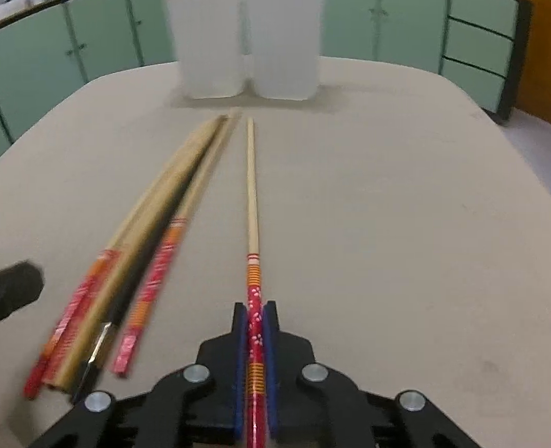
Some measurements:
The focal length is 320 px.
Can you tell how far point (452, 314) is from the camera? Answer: It's roughly 5.0 in from the lens.
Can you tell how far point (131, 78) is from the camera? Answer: It's roughly 15.5 in from the lens.
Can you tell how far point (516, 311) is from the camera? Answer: It's roughly 4.8 in from the lens.
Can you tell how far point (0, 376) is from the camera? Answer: It's roughly 3.9 in from the lens.
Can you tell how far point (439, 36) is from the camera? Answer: It's roughly 50.3 in from the lens.
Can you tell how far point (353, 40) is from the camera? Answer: It's roughly 59.5 in from the lens.
